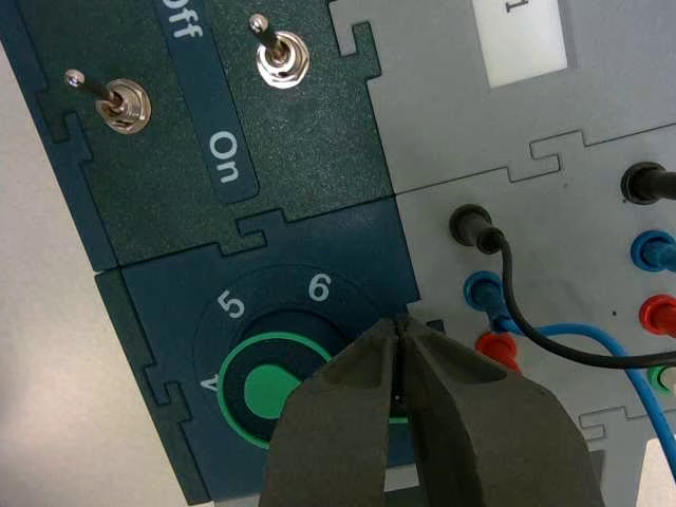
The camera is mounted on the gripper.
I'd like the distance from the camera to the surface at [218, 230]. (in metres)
Looks like 0.156 m.
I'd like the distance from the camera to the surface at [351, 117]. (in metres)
Looks like 0.143 m.
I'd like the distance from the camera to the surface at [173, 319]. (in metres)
Looks like 0.165 m.
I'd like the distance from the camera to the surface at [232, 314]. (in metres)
Looks like 0.162 m.
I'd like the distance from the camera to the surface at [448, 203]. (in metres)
Looks like 0.145 m.
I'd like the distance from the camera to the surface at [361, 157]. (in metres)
Looks like 0.145 m.
